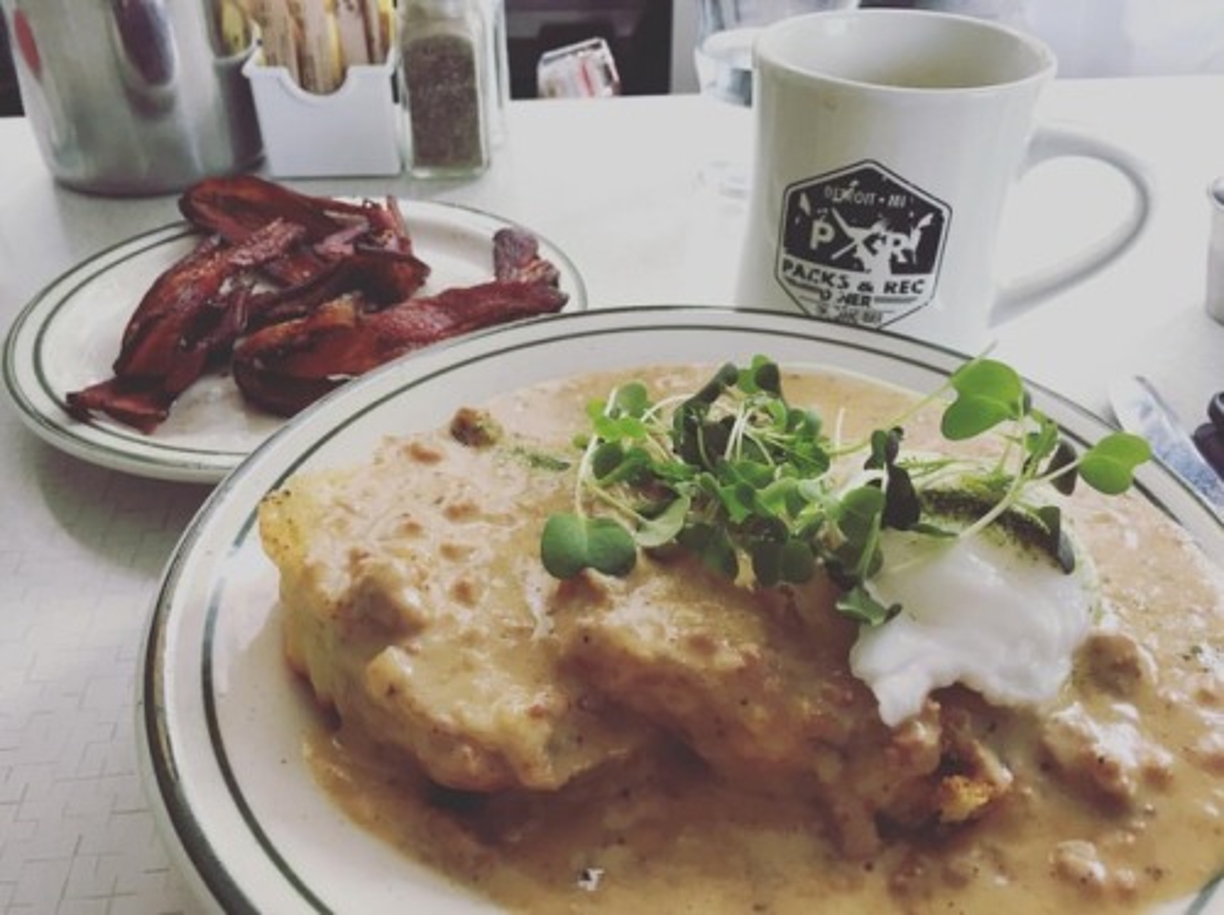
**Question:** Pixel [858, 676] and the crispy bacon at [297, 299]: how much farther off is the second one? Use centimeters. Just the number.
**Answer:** 17.6

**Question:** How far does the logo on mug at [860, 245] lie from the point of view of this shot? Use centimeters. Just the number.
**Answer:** 49.2

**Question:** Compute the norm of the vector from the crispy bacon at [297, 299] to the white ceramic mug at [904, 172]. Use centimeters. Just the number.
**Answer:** 19.5

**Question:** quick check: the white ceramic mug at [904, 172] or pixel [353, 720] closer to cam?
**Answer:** pixel [353, 720]

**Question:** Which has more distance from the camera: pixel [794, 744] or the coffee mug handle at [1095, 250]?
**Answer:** coffee mug handle at [1095, 250]

